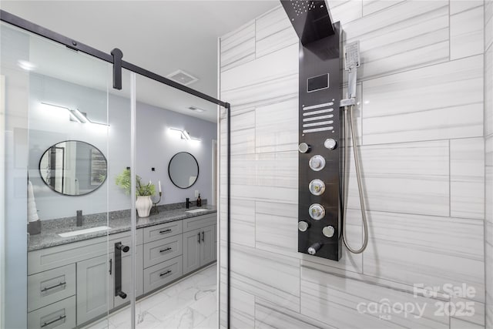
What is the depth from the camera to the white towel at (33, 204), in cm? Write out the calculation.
Edges: (28, 181), (35, 221)
True size parallel to the image plane ≈ 15.5 cm
Size in the image = √((35 - 28)² + (221 - 181)²) = 41 px
Focal length ≈ 220 px
Depth = focal length × true size / size in the image = 220 × 15.5 / 41 = 83.2 cm
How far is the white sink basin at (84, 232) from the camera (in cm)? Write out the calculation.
Edges: (59, 236), (109, 227)
True size parallel to the image plane ≈ 22.6 cm
Size in the image = √((109 - 59)² + (236 - 227)²) = 51 px
Depth = focal length × true size / size in the image = 220 × 22.6 / 51 = 97.5 cm
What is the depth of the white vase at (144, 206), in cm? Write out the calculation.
Edges: (144, 195), (144, 217)
True size parallel to the image plane ≈ 17.9 cm
Size in the image = 217 - 195 = 22 px
Depth = focal length × true size / size in the image = 220 × 17.9 / 22 = 179.0 cm
